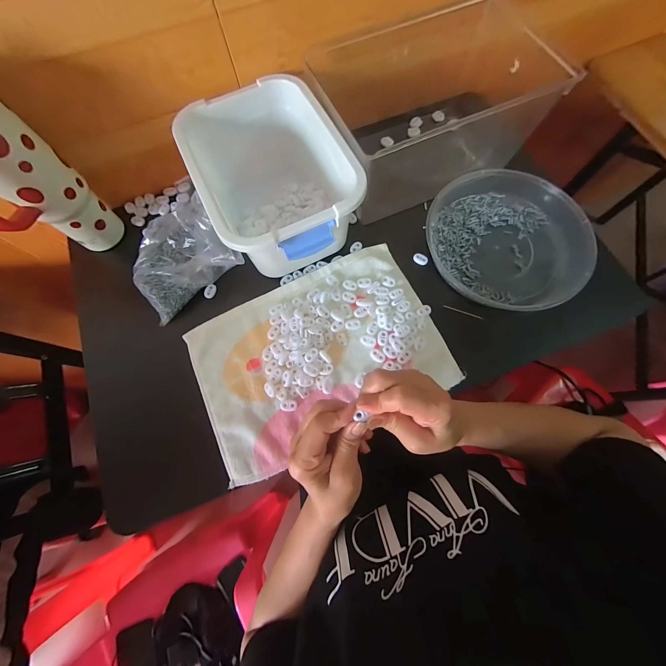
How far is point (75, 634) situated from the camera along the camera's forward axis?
3.305ft

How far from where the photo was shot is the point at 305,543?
0.30m

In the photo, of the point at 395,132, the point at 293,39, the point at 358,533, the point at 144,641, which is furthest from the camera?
the point at 144,641

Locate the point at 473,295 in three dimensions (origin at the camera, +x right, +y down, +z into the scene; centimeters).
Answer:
(19.5, -5.3, 38.8)

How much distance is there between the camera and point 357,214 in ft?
1.52

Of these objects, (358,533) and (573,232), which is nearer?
(358,533)

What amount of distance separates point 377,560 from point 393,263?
1.196 ft

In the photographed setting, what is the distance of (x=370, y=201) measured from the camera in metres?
0.46

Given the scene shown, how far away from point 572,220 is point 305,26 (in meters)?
0.47

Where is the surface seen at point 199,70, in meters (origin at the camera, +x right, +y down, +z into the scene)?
(-0.178, -0.352, 0.375)

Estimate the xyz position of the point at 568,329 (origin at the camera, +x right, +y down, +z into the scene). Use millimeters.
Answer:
(957, -15, 1140)

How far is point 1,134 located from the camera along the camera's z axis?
0.979ft

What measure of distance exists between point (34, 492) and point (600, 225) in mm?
2293

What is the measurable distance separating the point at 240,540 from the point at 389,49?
106.1 cm

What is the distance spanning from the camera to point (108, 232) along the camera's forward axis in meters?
0.45

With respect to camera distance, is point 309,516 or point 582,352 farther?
point 582,352

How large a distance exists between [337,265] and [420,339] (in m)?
0.17

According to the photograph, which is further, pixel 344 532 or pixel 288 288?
pixel 288 288

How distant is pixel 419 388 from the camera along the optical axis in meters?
0.25

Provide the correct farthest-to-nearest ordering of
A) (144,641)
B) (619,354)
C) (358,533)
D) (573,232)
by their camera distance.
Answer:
(619,354) → (144,641) → (573,232) → (358,533)

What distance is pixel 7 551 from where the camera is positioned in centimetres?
58.5

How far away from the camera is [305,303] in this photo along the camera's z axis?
0.41 metres

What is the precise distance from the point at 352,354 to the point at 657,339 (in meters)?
1.64
